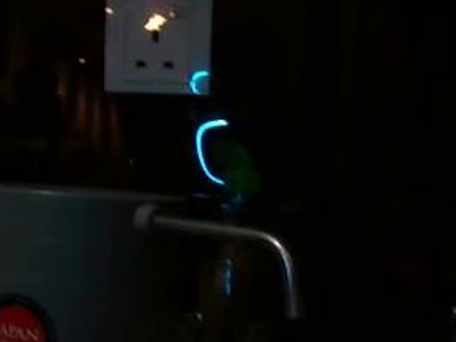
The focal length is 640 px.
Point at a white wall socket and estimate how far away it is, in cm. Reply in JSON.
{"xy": [156, 21], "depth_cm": 48.2}
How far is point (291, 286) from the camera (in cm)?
29.6
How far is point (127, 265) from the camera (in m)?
0.360
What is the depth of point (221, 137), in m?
0.487
